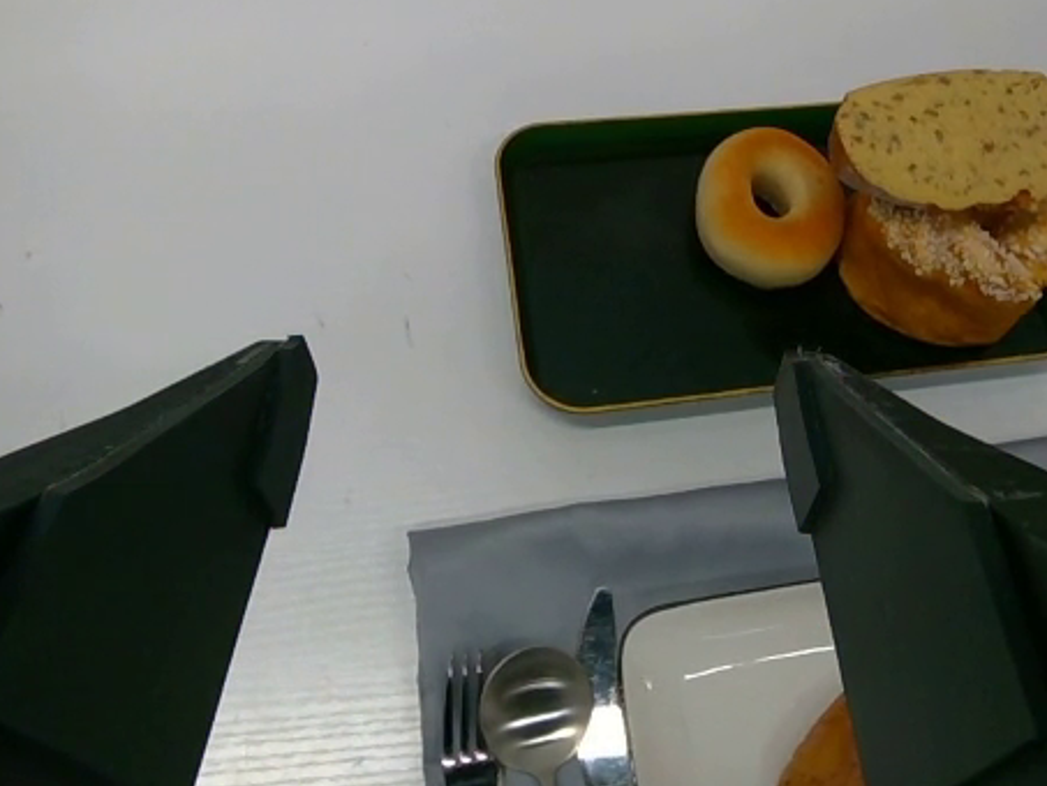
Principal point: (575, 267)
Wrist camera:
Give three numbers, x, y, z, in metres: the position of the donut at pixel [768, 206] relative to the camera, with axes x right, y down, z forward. [0.109, -0.034, 0.512]
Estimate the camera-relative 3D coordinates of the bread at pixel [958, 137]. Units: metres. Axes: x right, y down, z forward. [0.184, -0.062, 0.435]
